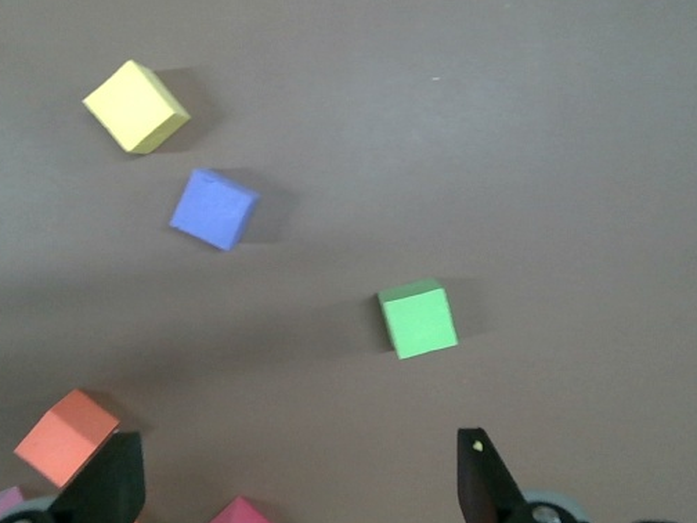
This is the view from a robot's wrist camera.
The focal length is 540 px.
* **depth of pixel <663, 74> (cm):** 54.7
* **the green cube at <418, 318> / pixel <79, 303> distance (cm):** 36.5
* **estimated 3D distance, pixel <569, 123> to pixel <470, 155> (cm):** 10.7
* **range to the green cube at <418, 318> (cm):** 52.7
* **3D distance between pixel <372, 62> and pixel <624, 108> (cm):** 26.6
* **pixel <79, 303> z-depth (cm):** 57.7
